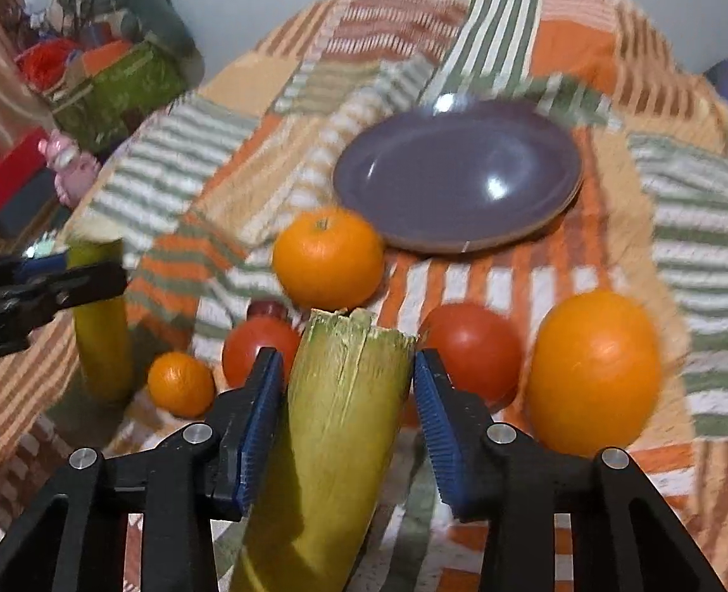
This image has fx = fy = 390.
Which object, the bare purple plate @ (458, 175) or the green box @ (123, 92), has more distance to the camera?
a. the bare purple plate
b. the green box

b

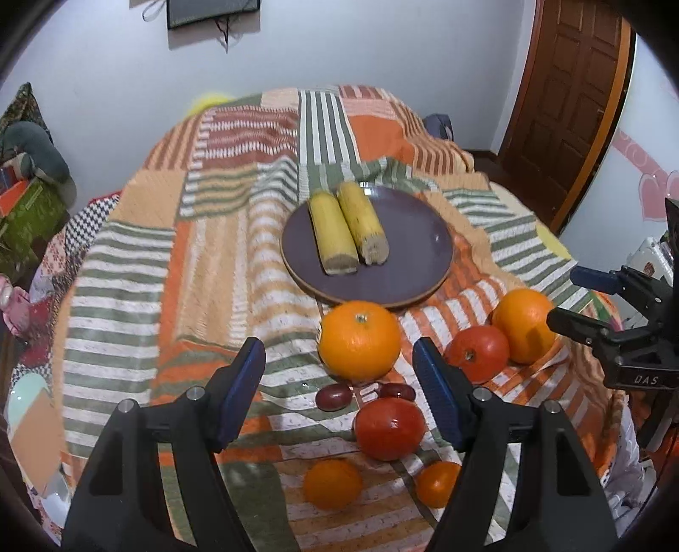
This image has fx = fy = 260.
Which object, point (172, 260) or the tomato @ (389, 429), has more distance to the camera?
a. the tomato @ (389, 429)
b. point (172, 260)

b

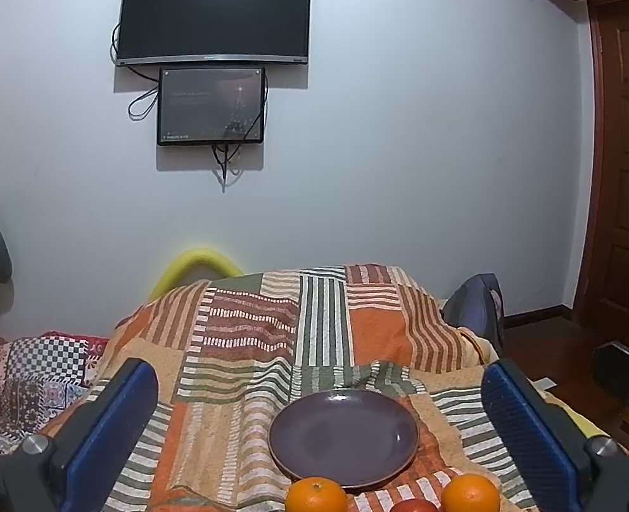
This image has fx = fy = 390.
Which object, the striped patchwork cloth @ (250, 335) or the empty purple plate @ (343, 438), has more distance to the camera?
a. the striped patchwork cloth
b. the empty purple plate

a

